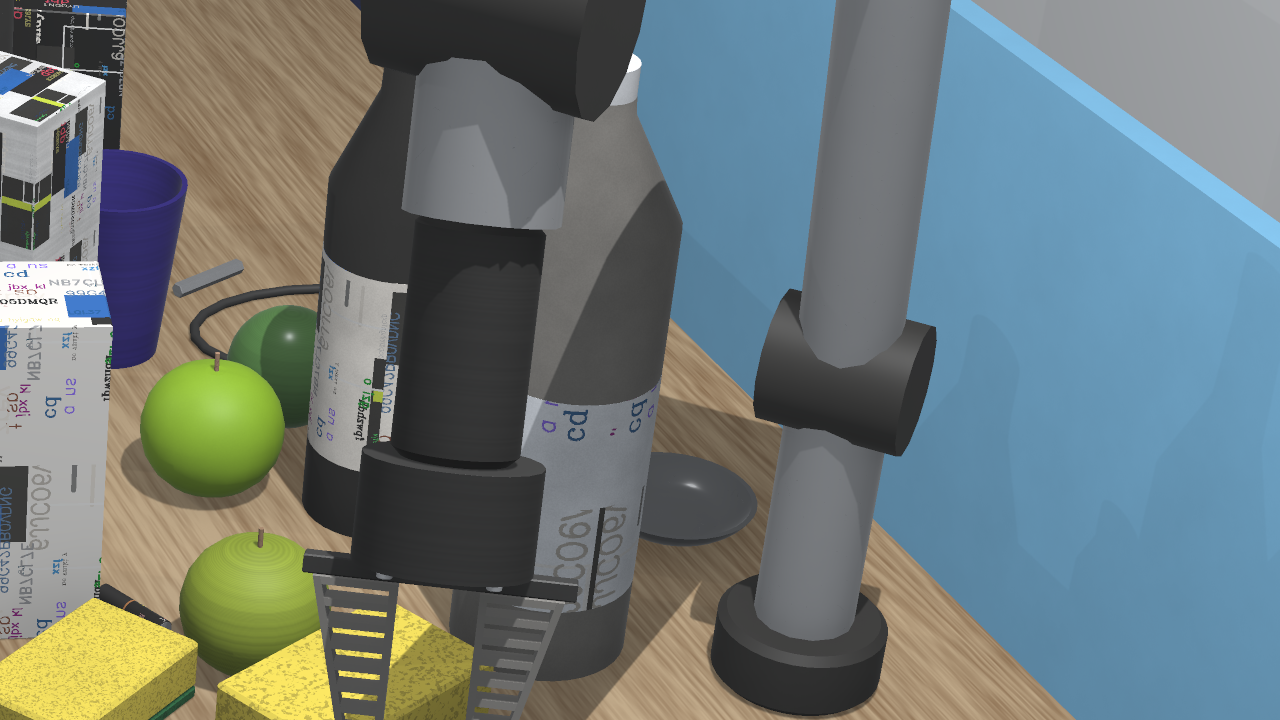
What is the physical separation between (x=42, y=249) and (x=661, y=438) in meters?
0.365

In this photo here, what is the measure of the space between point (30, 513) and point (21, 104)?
0.753ft

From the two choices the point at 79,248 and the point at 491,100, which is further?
the point at 79,248

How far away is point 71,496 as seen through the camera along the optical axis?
1.522 m

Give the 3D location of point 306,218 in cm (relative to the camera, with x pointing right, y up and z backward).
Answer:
(-20.6, 8.7, -199.1)

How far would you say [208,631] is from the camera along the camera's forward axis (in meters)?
1.515

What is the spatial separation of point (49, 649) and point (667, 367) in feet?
1.631

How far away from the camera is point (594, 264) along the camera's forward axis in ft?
4.819

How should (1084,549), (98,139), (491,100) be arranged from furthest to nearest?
(1084,549) > (98,139) > (491,100)

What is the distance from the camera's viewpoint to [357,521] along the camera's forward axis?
1004 mm

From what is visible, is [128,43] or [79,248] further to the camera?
[128,43]

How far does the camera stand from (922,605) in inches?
66.16

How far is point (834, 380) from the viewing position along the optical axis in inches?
59.05

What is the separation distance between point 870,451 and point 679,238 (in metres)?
0.138

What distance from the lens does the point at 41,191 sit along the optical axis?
1.633 m

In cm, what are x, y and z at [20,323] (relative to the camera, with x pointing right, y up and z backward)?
(-28.3, 1.7, -147.4)

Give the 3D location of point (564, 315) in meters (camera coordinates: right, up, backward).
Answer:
(-0.035, 0.020, -1.482)

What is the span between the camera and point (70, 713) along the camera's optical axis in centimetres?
145.2

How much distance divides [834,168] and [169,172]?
1.629 ft

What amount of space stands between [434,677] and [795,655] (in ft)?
0.595

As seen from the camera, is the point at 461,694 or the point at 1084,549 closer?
the point at 461,694

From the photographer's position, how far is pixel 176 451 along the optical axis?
65.01 inches

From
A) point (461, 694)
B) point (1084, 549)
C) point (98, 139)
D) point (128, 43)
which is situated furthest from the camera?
point (128, 43)
